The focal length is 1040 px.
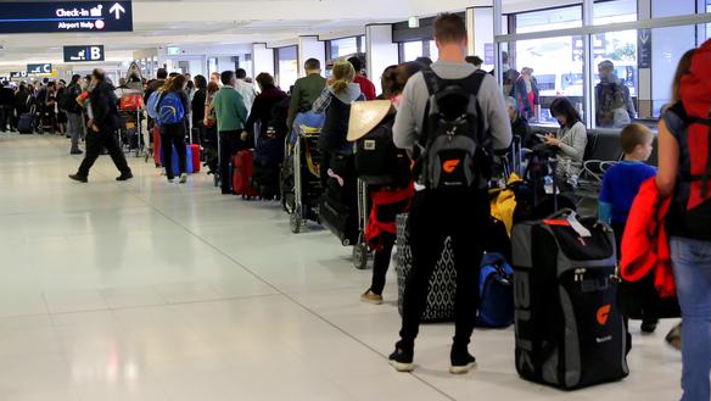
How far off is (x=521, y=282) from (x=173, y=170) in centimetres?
1133

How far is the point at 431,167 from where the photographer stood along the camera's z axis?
4.68 metres

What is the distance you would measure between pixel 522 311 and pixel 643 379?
0.64 metres

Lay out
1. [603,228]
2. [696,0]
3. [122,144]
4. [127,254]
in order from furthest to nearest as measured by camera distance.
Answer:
[122,144] > [696,0] > [127,254] > [603,228]

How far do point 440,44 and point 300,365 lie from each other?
171 cm

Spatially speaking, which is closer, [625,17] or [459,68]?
[459,68]

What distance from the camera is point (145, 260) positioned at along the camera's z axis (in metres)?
8.47

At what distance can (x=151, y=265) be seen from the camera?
8.23m

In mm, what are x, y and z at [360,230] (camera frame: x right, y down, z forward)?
(41, 226, 7754)

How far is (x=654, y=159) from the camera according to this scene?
794cm

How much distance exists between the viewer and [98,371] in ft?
16.9

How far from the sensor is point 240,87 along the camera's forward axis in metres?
13.7

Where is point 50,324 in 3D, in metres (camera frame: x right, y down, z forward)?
(-1.82, 0.74, 6.21)

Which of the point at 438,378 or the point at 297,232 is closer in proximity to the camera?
the point at 438,378

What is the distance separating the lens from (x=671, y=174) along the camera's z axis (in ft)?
12.8

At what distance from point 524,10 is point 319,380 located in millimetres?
18163

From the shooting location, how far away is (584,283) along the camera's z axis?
4559mm

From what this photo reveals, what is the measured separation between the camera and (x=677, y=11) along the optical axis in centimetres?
1159

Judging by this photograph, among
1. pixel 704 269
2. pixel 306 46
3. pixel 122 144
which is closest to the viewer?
pixel 704 269

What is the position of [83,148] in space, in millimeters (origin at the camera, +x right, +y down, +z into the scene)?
(-6278, -1208, 24057)

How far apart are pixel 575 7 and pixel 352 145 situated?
12865 millimetres

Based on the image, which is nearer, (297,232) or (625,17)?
(297,232)

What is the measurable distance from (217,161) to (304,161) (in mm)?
5232
